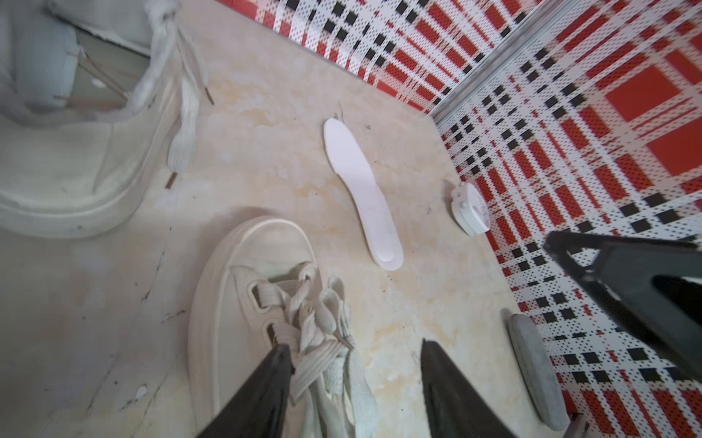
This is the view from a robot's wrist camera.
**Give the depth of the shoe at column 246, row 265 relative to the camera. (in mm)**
187

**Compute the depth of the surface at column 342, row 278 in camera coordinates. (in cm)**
29.0

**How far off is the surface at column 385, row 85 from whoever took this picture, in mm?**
636

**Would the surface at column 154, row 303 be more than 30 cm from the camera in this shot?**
no

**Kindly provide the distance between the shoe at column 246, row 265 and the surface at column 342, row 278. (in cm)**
12.7

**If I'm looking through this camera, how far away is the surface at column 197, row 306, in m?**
0.186

